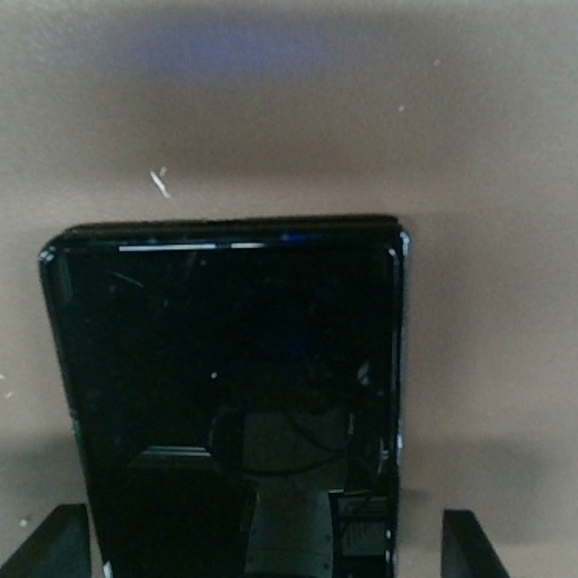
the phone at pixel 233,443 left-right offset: Left: 0.006 m
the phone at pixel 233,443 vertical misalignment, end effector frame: Up: 0.033 m
